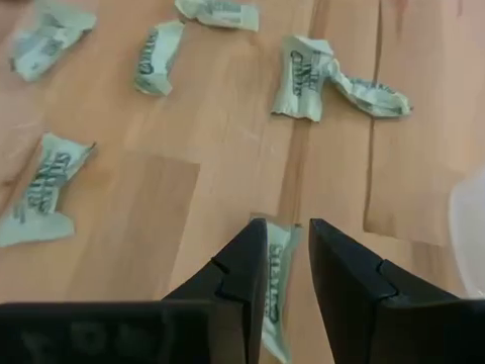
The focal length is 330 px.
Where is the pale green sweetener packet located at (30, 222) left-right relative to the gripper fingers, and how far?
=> Left: 11.9 centimeters.
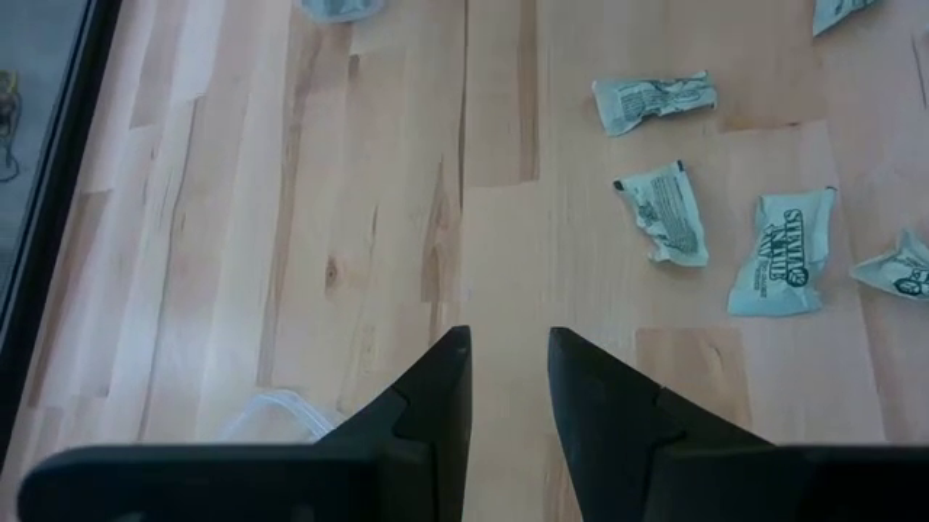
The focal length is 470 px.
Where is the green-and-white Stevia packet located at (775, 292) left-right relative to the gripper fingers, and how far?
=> Right: 11.6 centimeters.
